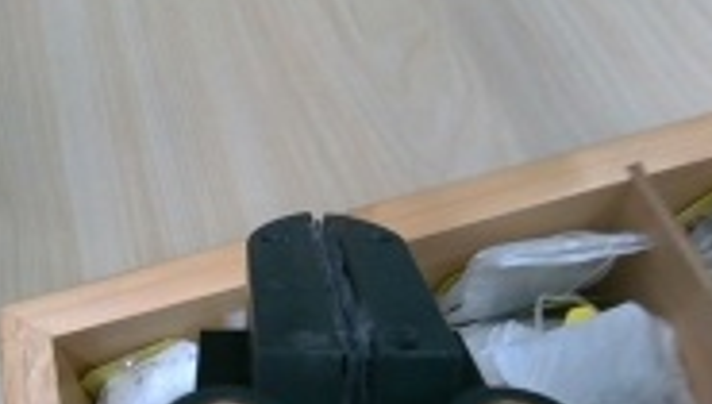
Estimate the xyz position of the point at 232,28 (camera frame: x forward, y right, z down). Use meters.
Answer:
(0.336, -0.050, -0.070)

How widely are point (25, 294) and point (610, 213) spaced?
0.182 meters

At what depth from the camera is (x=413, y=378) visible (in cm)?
7.9

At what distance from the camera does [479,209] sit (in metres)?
0.194

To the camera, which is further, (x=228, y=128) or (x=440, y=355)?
(x=228, y=128)

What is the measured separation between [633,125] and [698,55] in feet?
0.140

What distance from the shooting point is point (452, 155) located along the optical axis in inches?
11.72

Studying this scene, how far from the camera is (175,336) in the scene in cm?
19.2

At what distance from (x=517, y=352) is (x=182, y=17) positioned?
0.749 ft

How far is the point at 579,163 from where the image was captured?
7.95 inches

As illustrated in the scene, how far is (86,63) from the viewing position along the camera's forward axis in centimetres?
32.6

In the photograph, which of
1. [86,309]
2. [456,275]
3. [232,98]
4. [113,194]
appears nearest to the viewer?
[86,309]

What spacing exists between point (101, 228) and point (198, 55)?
0.280 feet

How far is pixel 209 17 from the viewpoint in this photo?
34.0cm

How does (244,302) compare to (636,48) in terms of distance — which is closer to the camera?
(244,302)

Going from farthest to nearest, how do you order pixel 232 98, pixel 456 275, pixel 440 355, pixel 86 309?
pixel 232 98
pixel 456 275
pixel 86 309
pixel 440 355

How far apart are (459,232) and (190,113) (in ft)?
0.493

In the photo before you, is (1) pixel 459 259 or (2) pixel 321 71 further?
(2) pixel 321 71

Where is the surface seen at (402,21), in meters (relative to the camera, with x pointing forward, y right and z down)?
(0.336, 0.017, -0.071)

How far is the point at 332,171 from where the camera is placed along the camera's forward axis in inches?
11.61

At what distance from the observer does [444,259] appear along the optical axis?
0.654 feet

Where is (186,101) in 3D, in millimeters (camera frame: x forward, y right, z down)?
(314, -65, -38)

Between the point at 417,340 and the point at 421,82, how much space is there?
243 millimetres
